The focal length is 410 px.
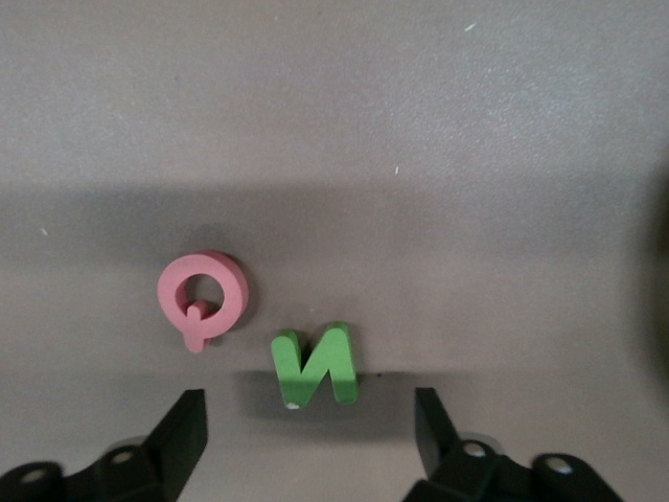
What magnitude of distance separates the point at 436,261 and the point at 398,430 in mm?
72

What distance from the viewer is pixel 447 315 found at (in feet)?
0.511

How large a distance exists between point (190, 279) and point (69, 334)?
5.9 centimetres

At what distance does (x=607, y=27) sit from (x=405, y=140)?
0.076m

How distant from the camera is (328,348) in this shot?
0.501ft

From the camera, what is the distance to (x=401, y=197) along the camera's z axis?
0.148 metres

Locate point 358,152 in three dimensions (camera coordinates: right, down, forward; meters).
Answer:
(0.008, -0.036, 0.146)

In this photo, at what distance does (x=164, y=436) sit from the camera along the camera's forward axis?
0.389 ft

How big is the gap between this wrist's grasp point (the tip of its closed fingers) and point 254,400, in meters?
0.024

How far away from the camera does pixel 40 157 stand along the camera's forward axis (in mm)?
152

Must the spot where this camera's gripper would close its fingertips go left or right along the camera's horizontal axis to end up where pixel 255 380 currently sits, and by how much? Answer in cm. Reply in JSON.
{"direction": "left", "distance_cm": 2.3}

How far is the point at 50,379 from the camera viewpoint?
17.0 cm

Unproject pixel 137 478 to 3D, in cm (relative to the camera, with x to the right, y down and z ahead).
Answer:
(-4.9, 5.5, 9.8)

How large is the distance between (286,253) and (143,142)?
0.220ft

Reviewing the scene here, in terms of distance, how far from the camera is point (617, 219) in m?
0.145

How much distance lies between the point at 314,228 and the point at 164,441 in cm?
8.4

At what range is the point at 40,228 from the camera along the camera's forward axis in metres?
0.158

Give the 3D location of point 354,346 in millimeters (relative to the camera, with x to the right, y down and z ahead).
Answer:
(7, 37, 161)

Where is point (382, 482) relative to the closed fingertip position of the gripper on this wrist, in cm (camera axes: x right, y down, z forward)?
(3.0, 3.9, 0.8)

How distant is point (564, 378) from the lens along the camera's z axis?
0.158 meters

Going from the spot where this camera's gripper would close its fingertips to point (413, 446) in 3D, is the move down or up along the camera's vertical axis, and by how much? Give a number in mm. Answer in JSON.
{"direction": "down", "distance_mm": 21}

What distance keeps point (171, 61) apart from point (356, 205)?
0.084 m
